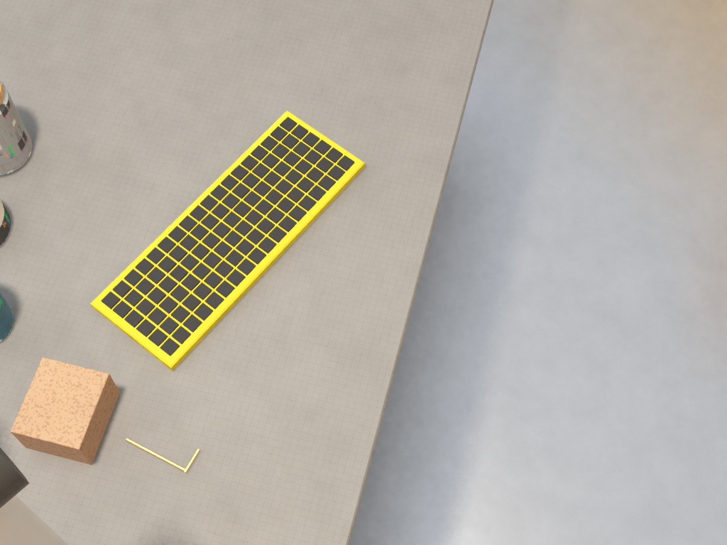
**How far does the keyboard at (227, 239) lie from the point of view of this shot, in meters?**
I'd say 1.21 m.

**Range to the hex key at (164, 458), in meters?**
Around 1.10 m.

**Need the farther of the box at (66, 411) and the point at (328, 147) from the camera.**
The point at (328, 147) sits farther back.

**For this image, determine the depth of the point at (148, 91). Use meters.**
Its depth is about 1.33 m.

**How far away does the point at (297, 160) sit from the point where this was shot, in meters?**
Roughly 1.26 m from the viewpoint.

